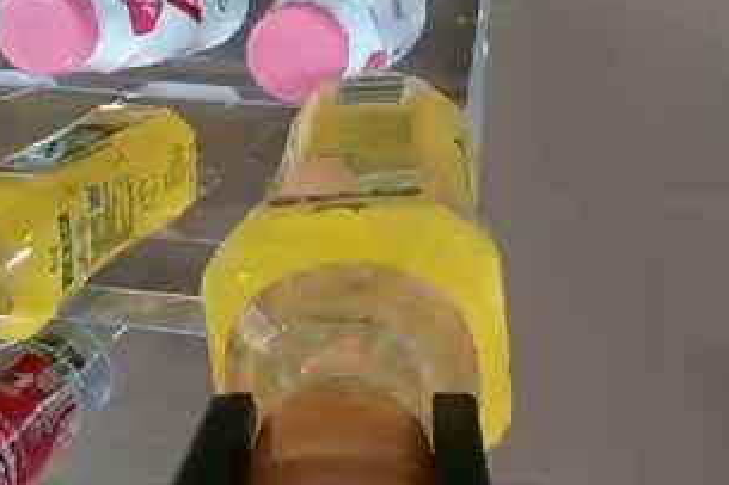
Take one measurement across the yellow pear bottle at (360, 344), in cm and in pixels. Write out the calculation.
True size ~ 5.8 cm
Edge pixels: (214, 365), (505, 324)
Apparent size = sqrt((505 - 214)**2 + (365 - 324)**2) = 294 px
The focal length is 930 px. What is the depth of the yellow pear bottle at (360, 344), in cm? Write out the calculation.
Depth = focal length * true size / apparent size = 930 * 5.8 / 294 = 18.3 cm
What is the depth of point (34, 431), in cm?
36.0
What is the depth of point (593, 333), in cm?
58.3
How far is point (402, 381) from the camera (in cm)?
14.9
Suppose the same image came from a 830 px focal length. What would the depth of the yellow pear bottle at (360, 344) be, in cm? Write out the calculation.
Depth = focal length * true size / apparent size = 830 * 5.8 / 294 = 16.4 cm
